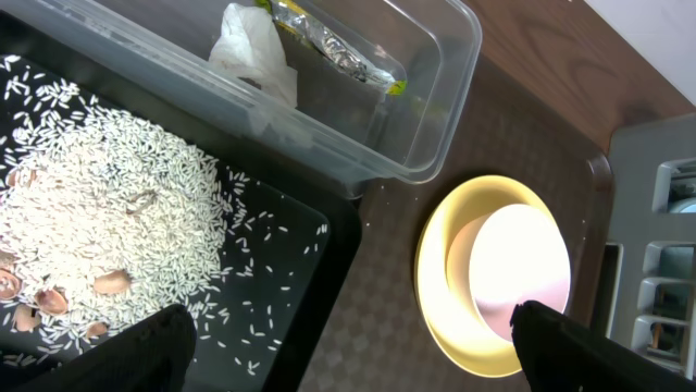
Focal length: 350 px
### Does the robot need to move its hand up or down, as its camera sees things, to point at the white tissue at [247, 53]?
up

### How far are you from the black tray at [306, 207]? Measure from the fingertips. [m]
approx. 0.194m

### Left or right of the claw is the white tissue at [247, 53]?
left

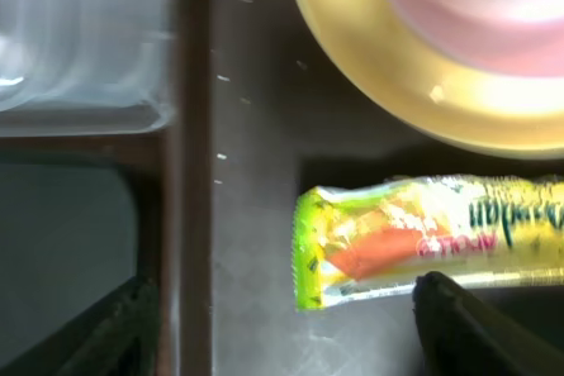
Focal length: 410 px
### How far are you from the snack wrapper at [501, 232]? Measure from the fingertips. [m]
approx. 0.119m

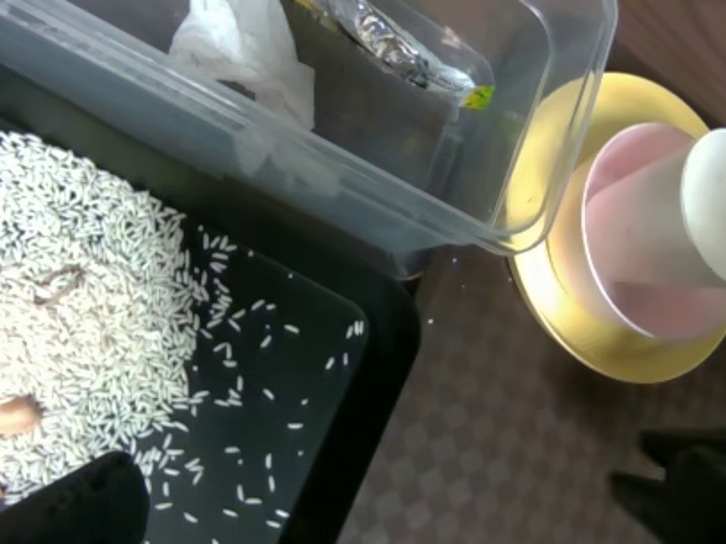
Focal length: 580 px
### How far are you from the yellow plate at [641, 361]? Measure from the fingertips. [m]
approx. 0.286m

